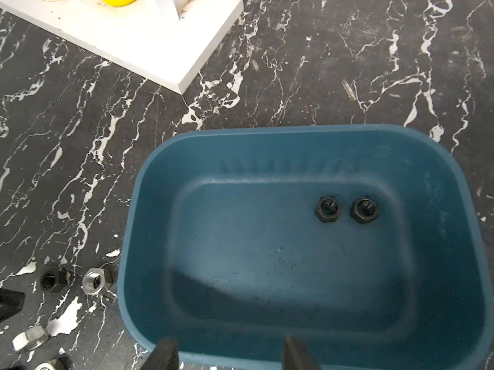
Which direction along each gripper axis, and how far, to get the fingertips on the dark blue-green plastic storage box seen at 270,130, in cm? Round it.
Move 3cm to the right, 5cm up and 15cm forward.
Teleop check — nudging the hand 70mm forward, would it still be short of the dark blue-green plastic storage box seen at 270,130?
Yes.
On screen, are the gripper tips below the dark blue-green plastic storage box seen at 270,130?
Yes.
